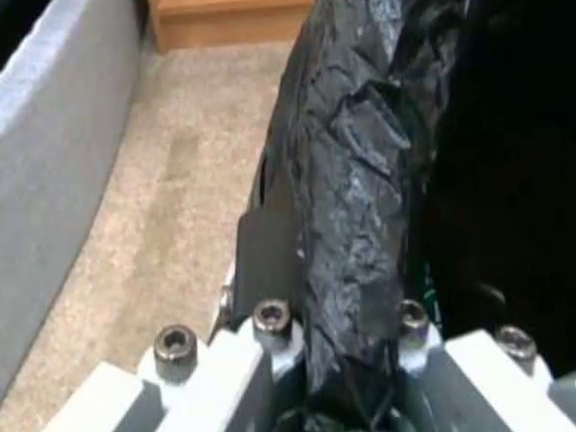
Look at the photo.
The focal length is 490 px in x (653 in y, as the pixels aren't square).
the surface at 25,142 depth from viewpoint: 50.1 cm
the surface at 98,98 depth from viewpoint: 66.0 cm
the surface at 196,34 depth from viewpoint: 87.8 cm
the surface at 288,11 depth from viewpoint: 84.7 cm
